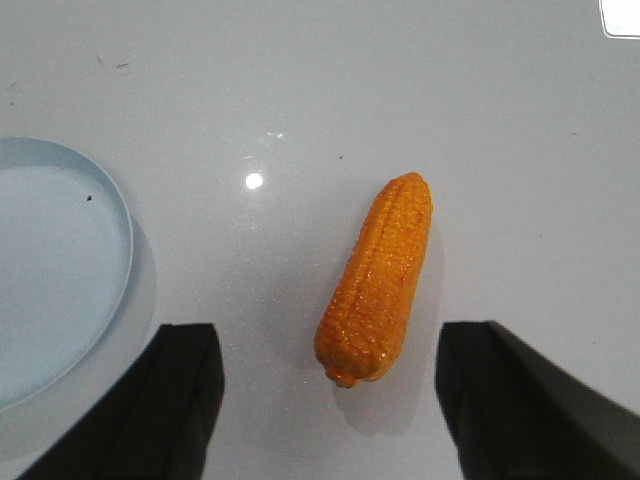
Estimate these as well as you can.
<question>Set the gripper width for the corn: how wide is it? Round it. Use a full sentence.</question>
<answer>From the image, the width of the corn is estimated at 4 cm.</answer>
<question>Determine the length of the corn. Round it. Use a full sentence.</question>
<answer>The span of the corn along its longest direction is 13 cm.</answer>
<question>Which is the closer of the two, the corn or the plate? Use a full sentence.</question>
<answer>When the corn and the plate are compared by distance to the camera, the closer is the corn.</answer>
